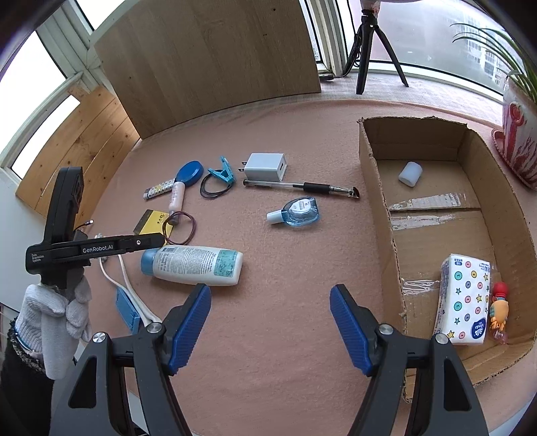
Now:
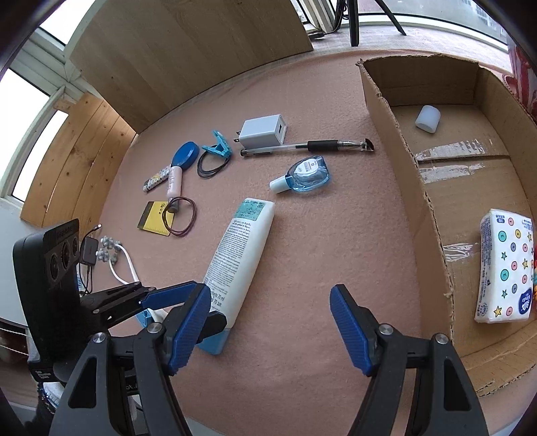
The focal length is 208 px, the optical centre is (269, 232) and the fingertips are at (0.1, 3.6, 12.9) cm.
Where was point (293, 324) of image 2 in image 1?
[275, 336]
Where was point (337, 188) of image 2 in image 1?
[323, 227]
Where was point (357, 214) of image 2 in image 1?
[337, 250]
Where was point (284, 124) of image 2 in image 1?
[285, 162]
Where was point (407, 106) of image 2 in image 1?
[395, 160]
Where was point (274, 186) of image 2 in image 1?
[271, 218]
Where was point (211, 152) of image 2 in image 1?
[215, 176]
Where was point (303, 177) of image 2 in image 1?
[297, 213]
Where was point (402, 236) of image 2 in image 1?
[373, 271]
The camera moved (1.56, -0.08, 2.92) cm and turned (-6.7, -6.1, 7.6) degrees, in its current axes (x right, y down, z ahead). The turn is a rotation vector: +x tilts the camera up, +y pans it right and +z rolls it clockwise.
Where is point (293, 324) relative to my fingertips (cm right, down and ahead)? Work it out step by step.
Match in image 1: (275, 336)
Lens distortion: too large to triangulate
Estimated depth ≈ 14.4 cm
Right of the camera ≈ 1.8 cm
Down from the camera ≈ 6.9 cm
From the fingertips = (right, down, depth) − fingertips = (1.8, 6.9, 14.4) − (0.1, 3.6, 12.9) = (1.7, 3.3, 1.5) cm
If I closed now, would that point be between the fingertips? no
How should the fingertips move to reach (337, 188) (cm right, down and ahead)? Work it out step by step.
Match in image 1: (323, 227)
Lens distortion: small
With the camera's turn undone = (323, 227) rotated by (6.7, 6.1, -7.6) degrees = (345, 193)
Parallax in x = 345 − 337 = 8 px, too small to triangulate
Estimated depth ≈ 16.2 cm
Right of the camera ≈ 5.6 cm
Down from the camera ≈ -3.6 cm
From the fingertips = (right, down, depth) − fingertips = (5.6, -3.6, 16.2) − (0.1, 3.6, 12.9) = (5.5, -7.2, 3.3) cm
If I closed now, would that point be between the fingertips? no
